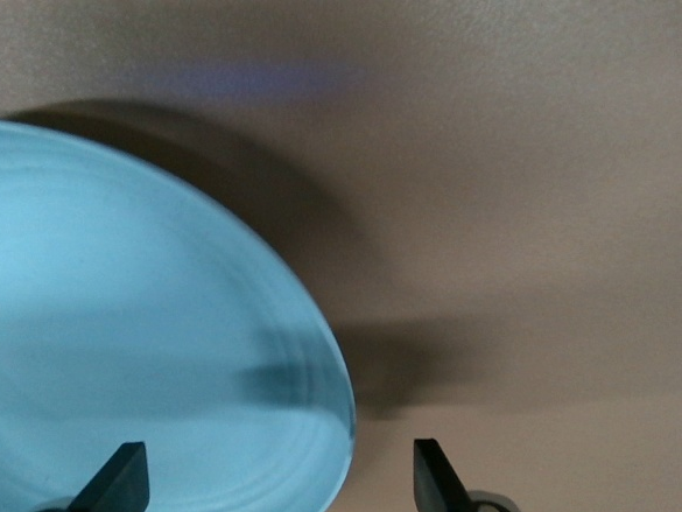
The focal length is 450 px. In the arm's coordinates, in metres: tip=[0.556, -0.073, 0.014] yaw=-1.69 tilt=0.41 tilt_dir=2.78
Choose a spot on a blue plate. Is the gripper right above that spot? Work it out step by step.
Blue plate: at (113, 311)
Going straight down, the gripper lands at: (288, 412)
Offset right in the picture: about -0.064 m
Offset up in the picture: about 0.042 m
Picture right, in the arm's axes = (cos(yaw), sin(yaw)) = (cos(-1.69), sin(-1.69)) = (-0.119, -0.993)
Picture up, in the arm's axes = (-sin(yaw), cos(yaw)) = (0.993, -0.119)
Move = offset right * picture right + offset up * picture up = -0.064 * (-0.119, -0.993) + 0.042 * (0.993, -0.119) = (0.049, 0.059) m
Target = tip + move = (0.556, -0.073) + (0.049, 0.059) = (0.605, -0.014) m
Distance to move = sqrt(0.049^2 + 0.059^2) = 0.077 m
Lined up (within 0.02 m)? 0.077 >= 0.02, so no
